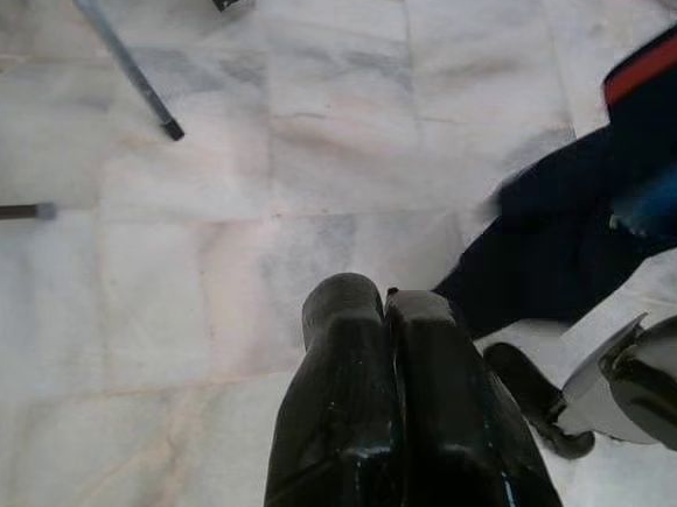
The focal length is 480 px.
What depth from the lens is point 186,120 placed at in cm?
83.4

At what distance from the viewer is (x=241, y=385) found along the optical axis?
68.1 centimetres

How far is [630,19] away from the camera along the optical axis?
1093 mm

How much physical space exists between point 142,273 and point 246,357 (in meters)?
0.206

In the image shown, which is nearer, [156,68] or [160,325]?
[160,325]

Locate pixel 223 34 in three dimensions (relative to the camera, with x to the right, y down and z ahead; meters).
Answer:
(-0.222, -0.425, 0.914)

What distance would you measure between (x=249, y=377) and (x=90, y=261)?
0.989ft

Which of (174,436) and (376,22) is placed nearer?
(174,436)

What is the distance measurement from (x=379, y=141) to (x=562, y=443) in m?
0.569

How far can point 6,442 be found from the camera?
61.7cm

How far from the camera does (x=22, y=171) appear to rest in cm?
78.1

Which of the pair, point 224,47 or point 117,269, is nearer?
point 117,269

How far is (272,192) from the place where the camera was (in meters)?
0.801

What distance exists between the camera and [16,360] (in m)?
0.655

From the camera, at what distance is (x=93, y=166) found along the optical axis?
2.589ft

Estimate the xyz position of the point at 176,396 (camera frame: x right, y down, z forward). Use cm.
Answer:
(-22.6, 20.2, 66.4)

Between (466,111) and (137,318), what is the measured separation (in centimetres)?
70.0

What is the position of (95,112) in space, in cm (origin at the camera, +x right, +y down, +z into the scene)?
(-42.6, -24.8, 82.7)

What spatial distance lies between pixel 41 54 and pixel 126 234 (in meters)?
0.413

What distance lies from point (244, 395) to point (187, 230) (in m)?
0.276

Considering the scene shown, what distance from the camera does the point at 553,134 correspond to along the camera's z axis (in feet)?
3.066
